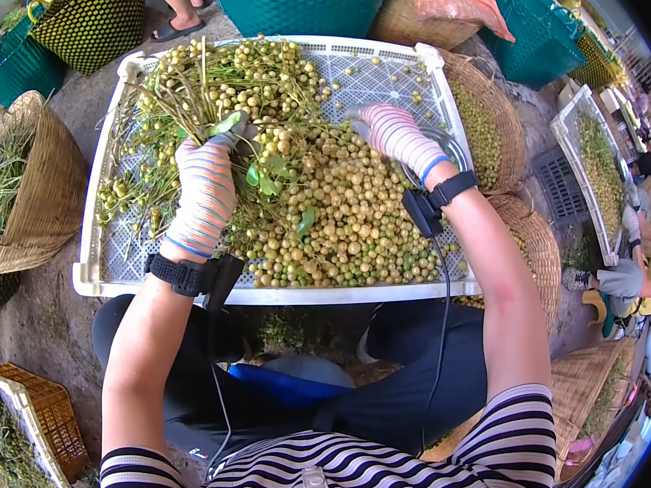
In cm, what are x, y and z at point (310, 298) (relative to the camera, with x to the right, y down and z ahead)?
(-2.4, 8.7, 42.9)

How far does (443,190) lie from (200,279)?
293 millimetres

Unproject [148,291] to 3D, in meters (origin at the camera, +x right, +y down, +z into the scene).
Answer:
(-0.172, 0.047, 0.222)

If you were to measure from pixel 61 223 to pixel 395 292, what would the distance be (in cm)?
89.0

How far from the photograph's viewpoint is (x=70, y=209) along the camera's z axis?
0.530m

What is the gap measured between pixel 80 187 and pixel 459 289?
1044 millimetres

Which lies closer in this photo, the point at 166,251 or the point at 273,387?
the point at 166,251

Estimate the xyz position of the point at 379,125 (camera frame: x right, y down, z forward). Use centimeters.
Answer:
(7.9, -16.2, 34.5)

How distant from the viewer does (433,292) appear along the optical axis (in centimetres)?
45.5

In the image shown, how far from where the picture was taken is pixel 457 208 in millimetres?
303

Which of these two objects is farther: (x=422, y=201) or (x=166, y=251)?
(x=422, y=201)

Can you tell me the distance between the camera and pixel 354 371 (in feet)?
2.449

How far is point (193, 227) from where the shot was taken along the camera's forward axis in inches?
9.28

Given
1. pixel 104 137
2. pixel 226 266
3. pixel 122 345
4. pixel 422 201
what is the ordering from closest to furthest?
1. pixel 122 345
2. pixel 226 266
3. pixel 422 201
4. pixel 104 137

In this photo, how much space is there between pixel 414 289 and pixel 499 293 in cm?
19.9

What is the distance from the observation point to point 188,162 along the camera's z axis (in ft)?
0.776

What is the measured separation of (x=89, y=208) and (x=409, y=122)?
60.6 cm

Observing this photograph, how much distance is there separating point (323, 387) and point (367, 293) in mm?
235

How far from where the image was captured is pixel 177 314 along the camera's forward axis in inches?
9.37

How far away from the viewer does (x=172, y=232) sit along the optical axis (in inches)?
9.15

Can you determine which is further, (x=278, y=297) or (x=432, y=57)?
(x=432, y=57)

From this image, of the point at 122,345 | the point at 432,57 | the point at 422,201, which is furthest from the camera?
the point at 432,57

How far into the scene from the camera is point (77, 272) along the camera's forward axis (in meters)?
0.347
